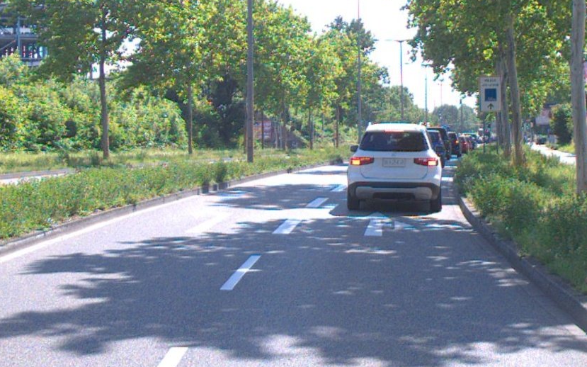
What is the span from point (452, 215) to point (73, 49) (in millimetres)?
31015

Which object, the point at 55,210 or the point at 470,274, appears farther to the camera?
the point at 55,210

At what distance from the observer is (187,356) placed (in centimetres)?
803

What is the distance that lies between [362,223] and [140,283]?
8.28 m

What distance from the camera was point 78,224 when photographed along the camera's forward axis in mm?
17026

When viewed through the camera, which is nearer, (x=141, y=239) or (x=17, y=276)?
(x=17, y=276)

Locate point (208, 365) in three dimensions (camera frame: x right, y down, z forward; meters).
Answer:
(-0.57, 1.16, 7.70)

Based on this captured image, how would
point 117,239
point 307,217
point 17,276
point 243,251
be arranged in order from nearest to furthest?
point 17,276 → point 243,251 → point 117,239 → point 307,217

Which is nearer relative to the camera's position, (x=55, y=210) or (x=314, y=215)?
(x=55, y=210)

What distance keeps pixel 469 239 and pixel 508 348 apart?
852 cm

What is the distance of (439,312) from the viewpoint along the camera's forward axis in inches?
392

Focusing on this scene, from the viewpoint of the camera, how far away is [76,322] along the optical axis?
30.6 feet

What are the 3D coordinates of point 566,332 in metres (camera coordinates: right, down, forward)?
(2.15, 1.12, 9.06)

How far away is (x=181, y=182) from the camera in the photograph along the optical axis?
84.8ft

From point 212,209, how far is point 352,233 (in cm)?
580

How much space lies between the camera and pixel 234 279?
12.1 meters

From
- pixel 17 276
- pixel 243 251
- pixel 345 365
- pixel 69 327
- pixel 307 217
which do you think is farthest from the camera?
pixel 307 217

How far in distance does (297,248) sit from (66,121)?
62.4 m

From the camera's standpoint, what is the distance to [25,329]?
8921 millimetres

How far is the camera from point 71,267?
1297 centimetres

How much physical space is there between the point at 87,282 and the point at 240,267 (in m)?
2.01

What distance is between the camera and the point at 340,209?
23.1 meters

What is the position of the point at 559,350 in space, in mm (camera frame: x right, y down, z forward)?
(1931, 1151, 8348)
